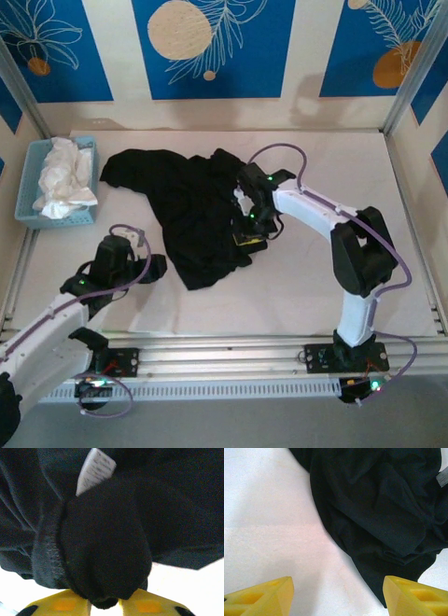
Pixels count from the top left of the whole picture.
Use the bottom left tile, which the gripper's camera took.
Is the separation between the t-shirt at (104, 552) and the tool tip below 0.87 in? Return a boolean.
False
